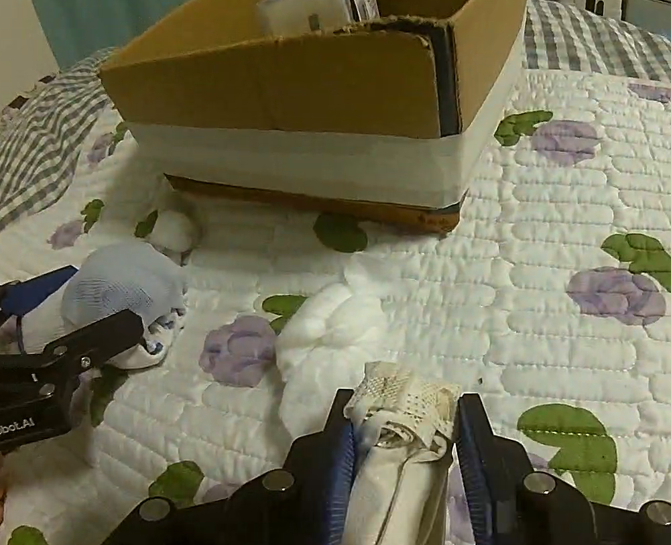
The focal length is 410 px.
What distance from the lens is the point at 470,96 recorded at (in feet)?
0.49

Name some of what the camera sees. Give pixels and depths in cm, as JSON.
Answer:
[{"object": "cardboard box", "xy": [300, 82], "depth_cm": 15.3}, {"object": "cream folded cloth", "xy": [401, 491], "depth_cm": 9.2}]

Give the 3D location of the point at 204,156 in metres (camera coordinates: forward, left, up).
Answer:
(0.222, 0.076, 0.066)

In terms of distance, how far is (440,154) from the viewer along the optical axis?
161 millimetres

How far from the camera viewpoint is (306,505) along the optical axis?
7.1 cm

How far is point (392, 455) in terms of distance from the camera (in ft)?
0.32

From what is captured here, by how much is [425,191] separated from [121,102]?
190 mm

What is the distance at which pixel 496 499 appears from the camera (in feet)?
0.22

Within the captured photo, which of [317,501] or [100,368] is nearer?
[317,501]

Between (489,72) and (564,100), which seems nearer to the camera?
(489,72)

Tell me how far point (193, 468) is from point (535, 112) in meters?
0.29

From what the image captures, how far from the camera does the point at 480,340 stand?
0.546 ft

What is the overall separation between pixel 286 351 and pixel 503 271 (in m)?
0.11

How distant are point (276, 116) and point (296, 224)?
7.7 centimetres

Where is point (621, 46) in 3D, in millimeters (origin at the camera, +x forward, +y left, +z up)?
(278, -255, 222)

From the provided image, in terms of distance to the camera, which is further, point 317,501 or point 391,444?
point 391,444

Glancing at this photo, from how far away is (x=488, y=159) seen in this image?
0.23 meters

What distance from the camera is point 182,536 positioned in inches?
2.53
